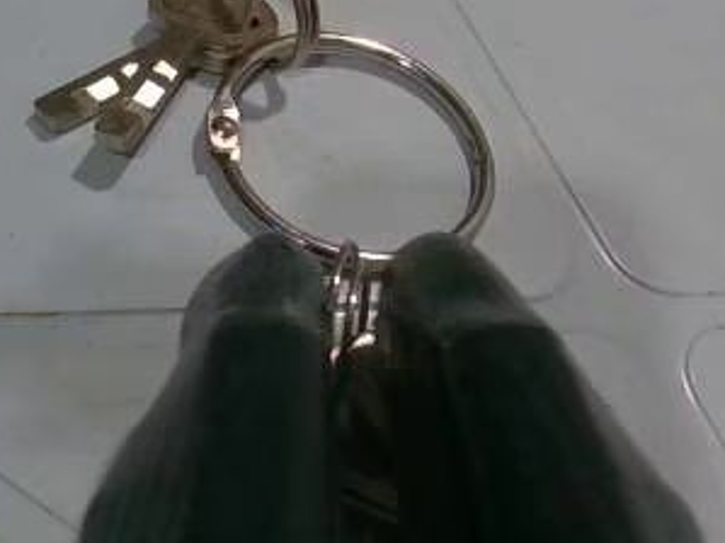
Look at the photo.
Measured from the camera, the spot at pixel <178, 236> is 122 mm away.
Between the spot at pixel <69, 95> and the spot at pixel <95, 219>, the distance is 20 mm.
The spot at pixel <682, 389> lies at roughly 129 mm from the camera.
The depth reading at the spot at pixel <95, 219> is 120 mm.
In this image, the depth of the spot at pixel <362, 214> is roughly 131 mm.
